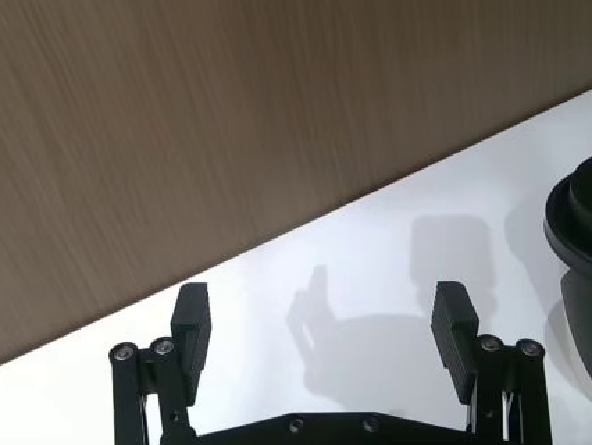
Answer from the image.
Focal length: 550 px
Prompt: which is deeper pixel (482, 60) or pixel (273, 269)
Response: Pixel (482, 60)

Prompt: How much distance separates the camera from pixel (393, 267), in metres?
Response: Roughly 0.356 m

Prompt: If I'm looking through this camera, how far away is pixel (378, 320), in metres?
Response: Roughly 0.323 m

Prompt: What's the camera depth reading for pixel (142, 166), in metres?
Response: Roughly 0.353 m

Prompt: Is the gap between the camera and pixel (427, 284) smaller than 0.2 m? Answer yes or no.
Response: No

